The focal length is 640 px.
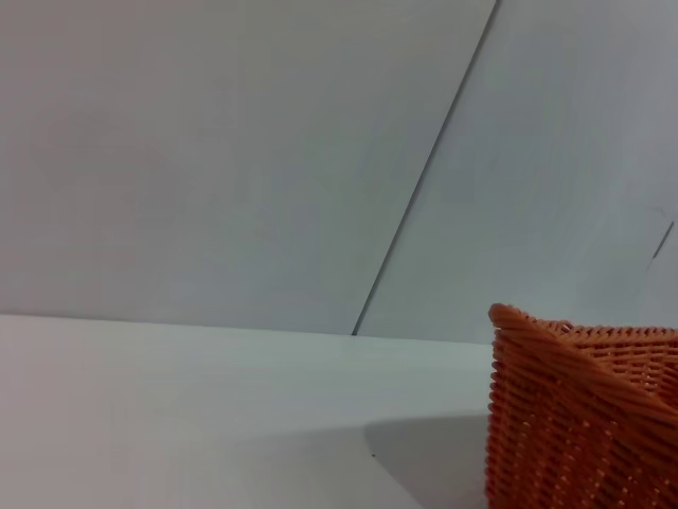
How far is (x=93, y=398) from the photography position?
28.2cm

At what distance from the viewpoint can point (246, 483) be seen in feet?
0.87

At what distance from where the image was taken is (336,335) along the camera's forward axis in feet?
1.52

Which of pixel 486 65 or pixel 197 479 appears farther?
pixel 486 65

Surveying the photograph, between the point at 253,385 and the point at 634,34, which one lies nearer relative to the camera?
the point at 253,385

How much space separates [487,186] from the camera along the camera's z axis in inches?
18.82

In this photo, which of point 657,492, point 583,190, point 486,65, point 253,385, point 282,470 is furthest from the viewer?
point 583,190

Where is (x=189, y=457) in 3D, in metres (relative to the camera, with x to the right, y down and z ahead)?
(-0.059, 0.082, 0.266)

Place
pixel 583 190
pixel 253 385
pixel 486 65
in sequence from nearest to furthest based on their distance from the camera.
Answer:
pixel 253 385
pixel 486 65
pixel 583 190

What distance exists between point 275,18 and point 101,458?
0.22 m

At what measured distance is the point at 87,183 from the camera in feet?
1.05

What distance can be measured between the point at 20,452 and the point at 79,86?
0.16 meters

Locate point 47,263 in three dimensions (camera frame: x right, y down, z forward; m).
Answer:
(-0.142, 0.003, 0.325)

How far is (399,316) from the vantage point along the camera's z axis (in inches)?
19.40

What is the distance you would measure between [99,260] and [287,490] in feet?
0.51

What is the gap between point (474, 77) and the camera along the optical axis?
0.42 meters

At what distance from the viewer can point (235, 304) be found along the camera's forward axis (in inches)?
15.77

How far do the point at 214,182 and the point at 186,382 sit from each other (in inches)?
4.28

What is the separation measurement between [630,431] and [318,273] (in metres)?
0.23

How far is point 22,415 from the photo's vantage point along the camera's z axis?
0.833 ft

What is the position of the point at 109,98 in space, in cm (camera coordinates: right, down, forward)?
(-10.5, -7.5, 30.7)

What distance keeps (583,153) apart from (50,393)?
42.8cm
